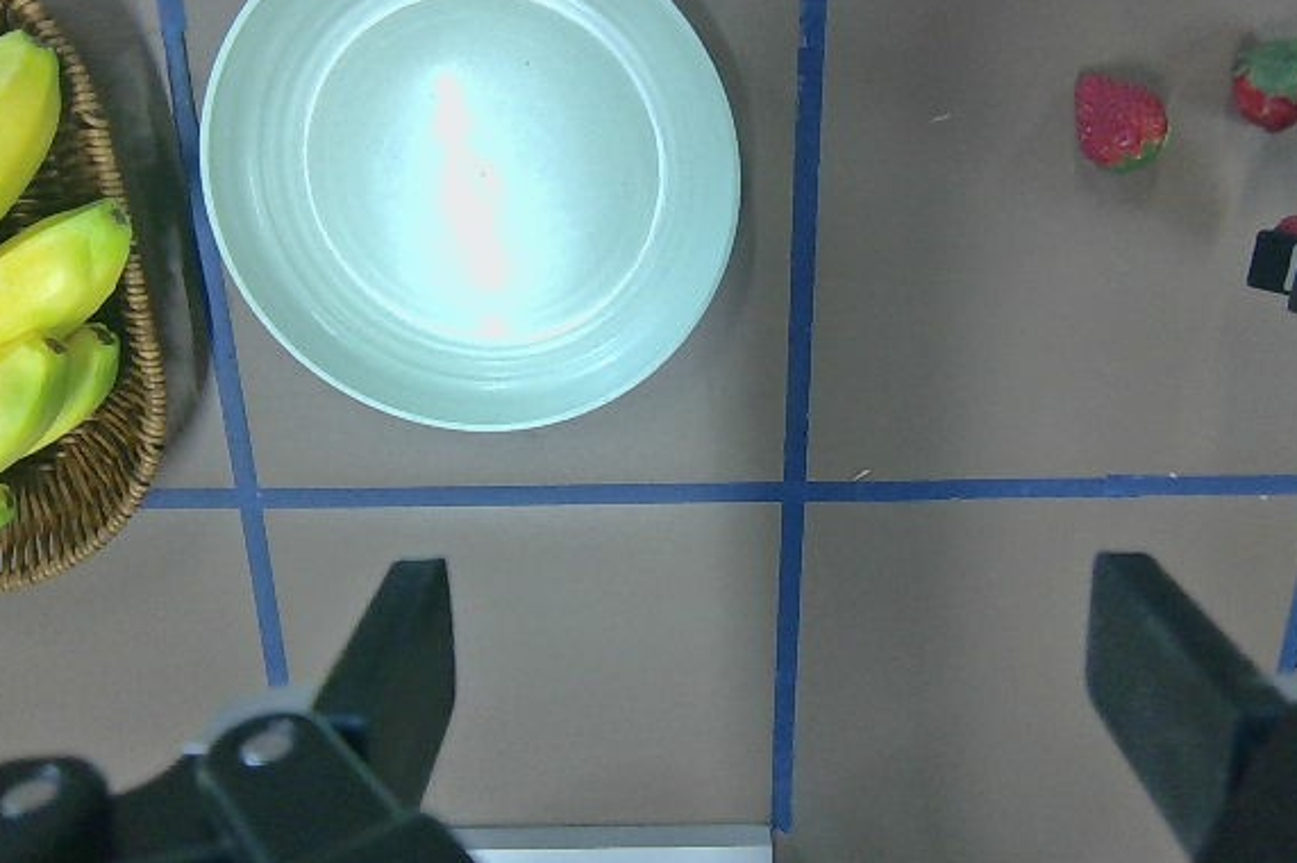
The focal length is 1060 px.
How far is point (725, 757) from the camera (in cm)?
52.0
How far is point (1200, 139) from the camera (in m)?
0.416
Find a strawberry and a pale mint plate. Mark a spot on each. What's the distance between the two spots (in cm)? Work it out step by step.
Strawberry: at (1282, 73), depth ≈ 38.2 cm
Pale mint plate: at (471, 157), depth ≈ 40.6 cm
Difference across the image ≈ 29.8 cm
Depth difference = 40.6 - 38.2 = 2.4 cm
Total distance = √(difference across the image² + depth difference²) = √(29.8² + 2.4²) = 29.9 cm
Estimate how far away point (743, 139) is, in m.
0.412
